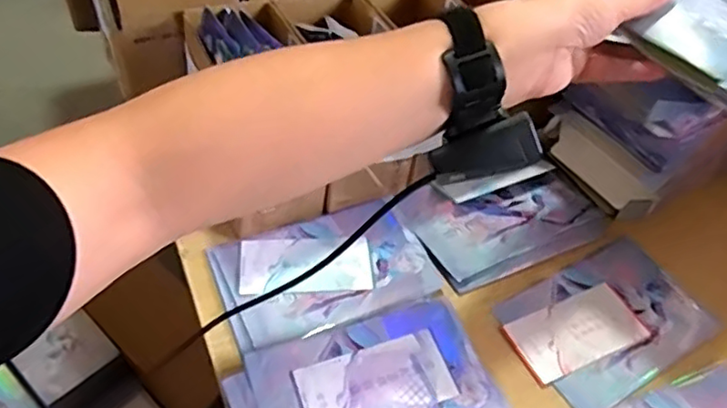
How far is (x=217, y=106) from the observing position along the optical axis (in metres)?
0.345

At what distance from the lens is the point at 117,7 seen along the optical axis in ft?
1.760

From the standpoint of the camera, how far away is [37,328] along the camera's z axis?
0.296m

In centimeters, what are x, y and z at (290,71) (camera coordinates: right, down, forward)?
(-4.2, -7.6, 36.3)

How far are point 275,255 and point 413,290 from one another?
12.7 centimetres

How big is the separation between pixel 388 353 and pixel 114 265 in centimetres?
23.5

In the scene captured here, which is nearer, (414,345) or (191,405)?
(414,345)

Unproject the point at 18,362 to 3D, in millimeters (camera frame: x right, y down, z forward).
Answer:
(-575, 263, 1057)

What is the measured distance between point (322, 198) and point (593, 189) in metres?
0.289

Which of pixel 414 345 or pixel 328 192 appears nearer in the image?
pixel 414 345

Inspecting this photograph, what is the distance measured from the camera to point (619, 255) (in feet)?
1.963

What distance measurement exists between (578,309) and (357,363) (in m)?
0.207

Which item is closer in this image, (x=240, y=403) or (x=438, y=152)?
(x=438, y=152)

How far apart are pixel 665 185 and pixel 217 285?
41.6 cm

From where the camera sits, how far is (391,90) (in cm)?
38.0

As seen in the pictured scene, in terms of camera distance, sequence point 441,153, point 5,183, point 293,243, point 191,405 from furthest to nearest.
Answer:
point 191,405
point 293,243
point 441,153
point 5,183

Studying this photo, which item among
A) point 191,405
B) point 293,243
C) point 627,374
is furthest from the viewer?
point 191,405

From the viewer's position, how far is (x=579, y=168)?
0.671 meters

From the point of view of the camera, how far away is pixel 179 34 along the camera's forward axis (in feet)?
1.892

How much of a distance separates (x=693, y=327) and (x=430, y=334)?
0.238 m

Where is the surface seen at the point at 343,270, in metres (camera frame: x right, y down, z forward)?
(-0.018, 0.058, 0.560)

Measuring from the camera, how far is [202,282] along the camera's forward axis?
0.556 metres

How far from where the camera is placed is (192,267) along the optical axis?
0.562m
